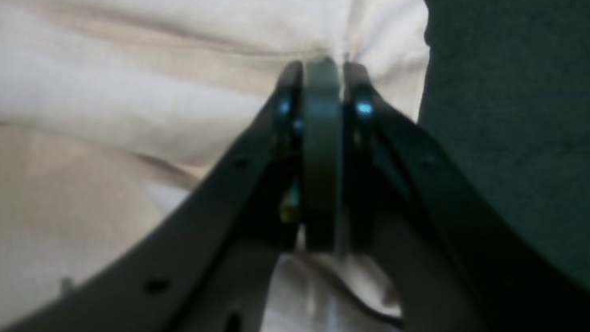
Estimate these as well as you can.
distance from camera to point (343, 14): 12.7 cm.
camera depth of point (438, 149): 8.4 cm.
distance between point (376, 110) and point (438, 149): 1.8 cm.
